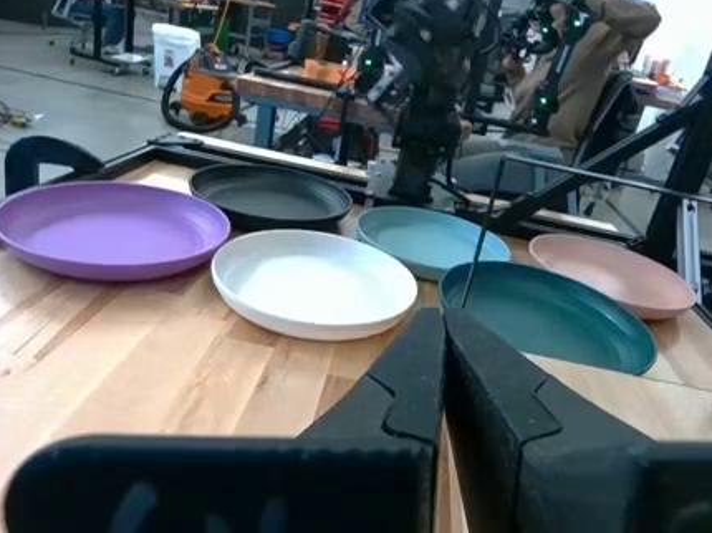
Distance between end-effector fingertips and the plates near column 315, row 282? Answer in millimeters. 421 mm
